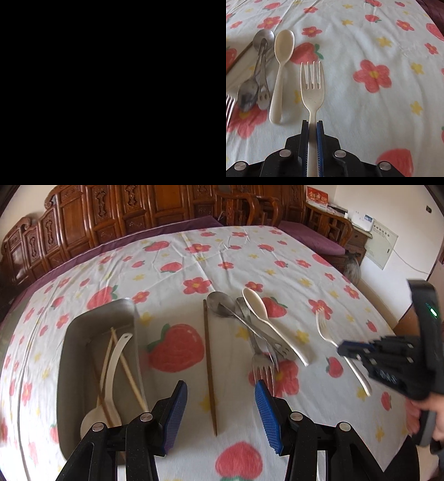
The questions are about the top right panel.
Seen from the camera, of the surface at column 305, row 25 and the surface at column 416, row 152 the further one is the surface at column 305, row 25.
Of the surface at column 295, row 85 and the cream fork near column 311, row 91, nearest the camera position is the cream fork near column 311, row 91.
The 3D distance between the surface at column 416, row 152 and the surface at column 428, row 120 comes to 4.8 cm.
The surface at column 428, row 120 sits 16.1 cm from the camera.
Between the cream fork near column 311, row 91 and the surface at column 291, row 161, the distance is 8.2 cm.
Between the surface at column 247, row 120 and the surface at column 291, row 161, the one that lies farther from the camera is the surface at column 247, row 120.
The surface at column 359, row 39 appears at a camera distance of 23.7 cm.
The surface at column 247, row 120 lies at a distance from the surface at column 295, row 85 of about 7.7 cm.
